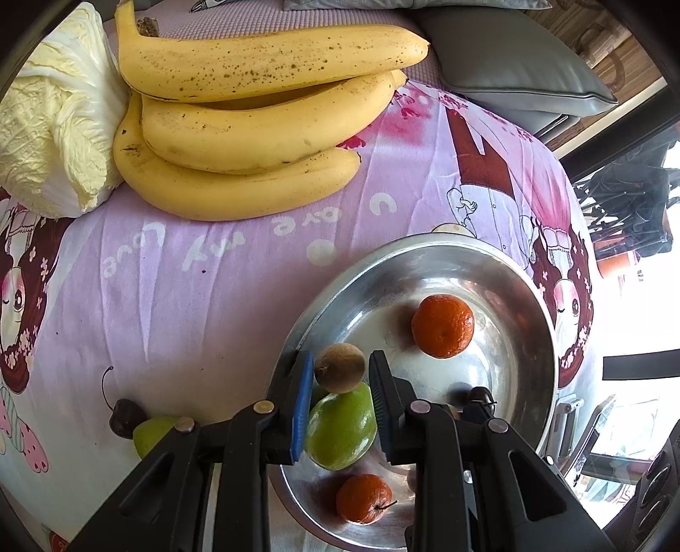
Input: Given 11 in, is the surface at (x=338, y=134) nearer the camera than that?
Output: yes
Input: Given 2 in, is the surface at (x=213, y=123) nearer the camera than that?
Output: no
Input: Given 14 in, is the surface at (x=470, y=329) nearer the camera than that?
Output: yes
Input: Given 3 in, is the surface at (x=321, y=258) nearer the camera than that?
Output: no
Input: Given 4 in, is the surface at (x=517, y=215) nearer the camera than that?
Output: no
